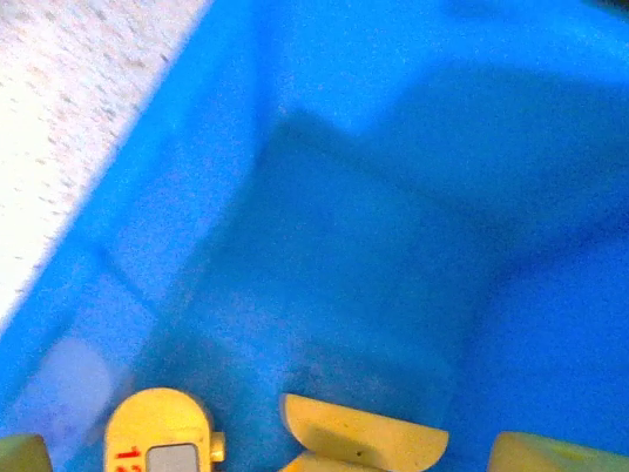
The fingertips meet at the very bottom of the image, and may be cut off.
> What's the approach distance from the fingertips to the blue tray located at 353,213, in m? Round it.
0.15 m
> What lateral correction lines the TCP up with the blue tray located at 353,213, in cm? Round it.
right: 4 cm
